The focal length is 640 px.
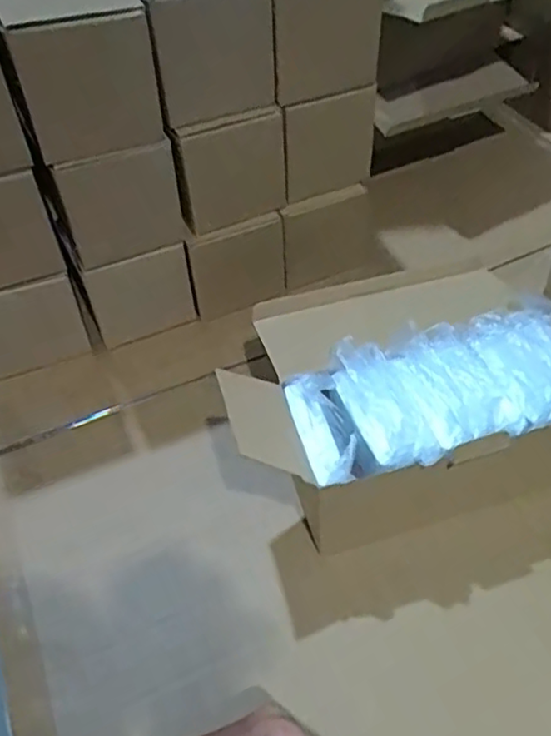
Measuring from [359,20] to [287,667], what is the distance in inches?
19.20

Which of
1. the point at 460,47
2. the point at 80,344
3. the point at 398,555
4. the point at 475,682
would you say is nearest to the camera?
the point at 475,682

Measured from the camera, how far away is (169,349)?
2.102ft

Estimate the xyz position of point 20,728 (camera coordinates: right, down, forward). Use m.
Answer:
(-0.156, 0.222, 0.409)

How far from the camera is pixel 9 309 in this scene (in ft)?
1.799

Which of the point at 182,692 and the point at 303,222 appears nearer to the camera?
the point at 182,692

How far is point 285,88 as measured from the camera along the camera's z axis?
1.718 ft

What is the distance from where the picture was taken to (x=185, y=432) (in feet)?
1.820

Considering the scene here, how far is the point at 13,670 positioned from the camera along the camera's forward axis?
43.3 centimetres

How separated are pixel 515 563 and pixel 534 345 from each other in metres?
0.156

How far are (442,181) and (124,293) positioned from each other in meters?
0.443

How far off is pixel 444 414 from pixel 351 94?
11.85 inches

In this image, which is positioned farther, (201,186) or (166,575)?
(201,186)

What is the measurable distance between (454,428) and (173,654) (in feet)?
0.788

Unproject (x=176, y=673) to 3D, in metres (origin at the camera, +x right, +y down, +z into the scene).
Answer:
(-0.065, 0.199, 0.429)

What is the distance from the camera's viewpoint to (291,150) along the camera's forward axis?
559 mm

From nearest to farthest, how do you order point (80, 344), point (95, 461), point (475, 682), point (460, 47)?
point (475, 682)
point (95, 461)
point (80, 344)
point (460, 47)

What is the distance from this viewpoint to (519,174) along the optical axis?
0.794 m

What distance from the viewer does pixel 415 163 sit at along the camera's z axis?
810mm

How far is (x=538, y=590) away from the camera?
438 millimetres

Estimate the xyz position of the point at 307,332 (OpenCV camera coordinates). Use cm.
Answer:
(2.8, -3.1, 55.9)

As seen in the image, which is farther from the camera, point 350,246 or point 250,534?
point 350,246

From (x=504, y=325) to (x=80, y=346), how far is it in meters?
0.378
